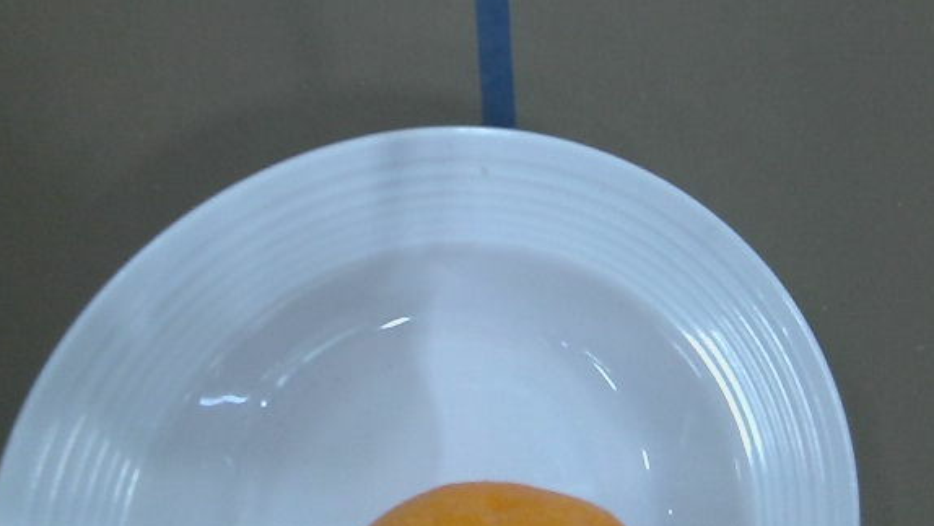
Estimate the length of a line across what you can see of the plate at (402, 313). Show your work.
Real span ≈ 19.8 cm
Edge pixels: (36, 382), (832, 382)
Apparent span = 832 − 36 = 796 px
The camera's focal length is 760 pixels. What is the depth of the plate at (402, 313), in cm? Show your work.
Distance = focal length × real span ÷ apparent span = 760 × 19.8 ÷ 796 = 18.9 cm
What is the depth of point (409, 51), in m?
0.213
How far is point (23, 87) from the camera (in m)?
0.196
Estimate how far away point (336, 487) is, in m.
0.206
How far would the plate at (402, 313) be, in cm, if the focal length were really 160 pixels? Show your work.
Distance = focal length × real span ÷ apparent span = 160 × 19.8 ÷ 796 = 4.0 cm
